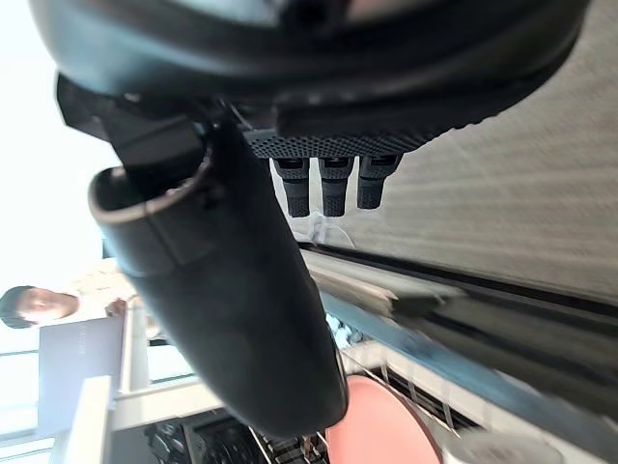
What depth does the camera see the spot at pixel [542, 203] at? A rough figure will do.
8 inches.

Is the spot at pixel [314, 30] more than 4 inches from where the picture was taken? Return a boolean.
False

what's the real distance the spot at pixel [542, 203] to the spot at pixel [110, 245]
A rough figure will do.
10 inches.

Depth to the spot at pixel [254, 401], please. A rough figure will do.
3 inches.

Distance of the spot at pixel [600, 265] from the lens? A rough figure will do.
7 inches.

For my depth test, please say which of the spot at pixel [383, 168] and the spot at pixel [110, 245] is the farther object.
The spot at pixel [383, 168].

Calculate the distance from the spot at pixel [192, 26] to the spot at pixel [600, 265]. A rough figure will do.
10 inches.

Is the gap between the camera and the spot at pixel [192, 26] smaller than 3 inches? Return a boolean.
True

